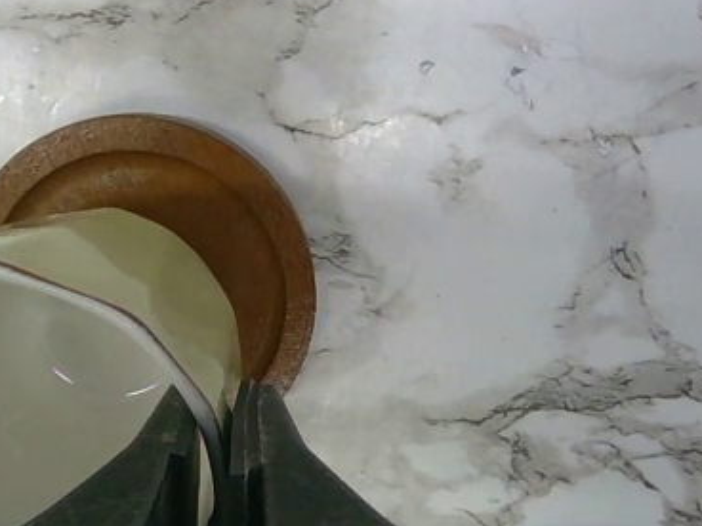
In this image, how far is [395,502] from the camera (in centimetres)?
25.9

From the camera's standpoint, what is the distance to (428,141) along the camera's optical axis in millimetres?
232

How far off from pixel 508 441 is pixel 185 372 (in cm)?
16.6

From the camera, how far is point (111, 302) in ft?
0.388

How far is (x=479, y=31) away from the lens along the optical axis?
0.227m

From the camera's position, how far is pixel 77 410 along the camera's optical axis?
19.0cm

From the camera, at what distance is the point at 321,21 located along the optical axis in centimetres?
22.1

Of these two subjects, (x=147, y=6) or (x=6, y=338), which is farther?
(x=147, y=6)

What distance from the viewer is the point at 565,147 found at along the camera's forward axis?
0.777 ft

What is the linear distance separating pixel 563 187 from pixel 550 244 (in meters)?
0.018

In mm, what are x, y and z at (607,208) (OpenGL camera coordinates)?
(78, 16, -243)

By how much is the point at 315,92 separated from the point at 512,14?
60mm

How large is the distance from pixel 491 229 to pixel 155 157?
0.105 metres

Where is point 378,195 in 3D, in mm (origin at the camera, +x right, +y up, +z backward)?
(8, 20, -234)

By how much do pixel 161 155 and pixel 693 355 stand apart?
0.595 ft

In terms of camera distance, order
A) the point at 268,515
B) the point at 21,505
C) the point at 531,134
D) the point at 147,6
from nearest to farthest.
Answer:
the point at 268,515 → the point at 21,505 → the point at 147,6 → the point at 531,134

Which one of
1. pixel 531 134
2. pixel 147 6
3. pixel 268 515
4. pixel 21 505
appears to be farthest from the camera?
pixel 531 134

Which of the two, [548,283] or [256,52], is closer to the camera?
[256,52]

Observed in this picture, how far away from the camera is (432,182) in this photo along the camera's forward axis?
235 mm

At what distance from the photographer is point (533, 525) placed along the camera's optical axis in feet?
0.872

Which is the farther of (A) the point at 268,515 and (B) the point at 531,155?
(B) the point at 531,155

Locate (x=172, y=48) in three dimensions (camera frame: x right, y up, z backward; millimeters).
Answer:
(-52, 63, -218)

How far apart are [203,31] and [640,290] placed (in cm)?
15.7
